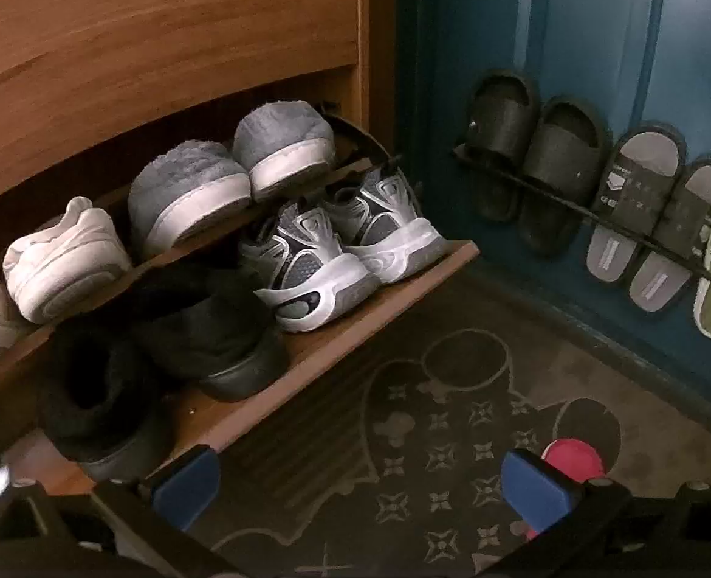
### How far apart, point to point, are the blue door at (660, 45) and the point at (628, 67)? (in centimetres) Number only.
6.3

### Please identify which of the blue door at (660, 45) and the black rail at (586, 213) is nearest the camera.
blue door

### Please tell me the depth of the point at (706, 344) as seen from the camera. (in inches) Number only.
21.7

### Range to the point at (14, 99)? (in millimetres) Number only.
238

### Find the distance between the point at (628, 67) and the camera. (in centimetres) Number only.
49.2

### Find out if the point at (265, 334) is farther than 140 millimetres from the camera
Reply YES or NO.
YES

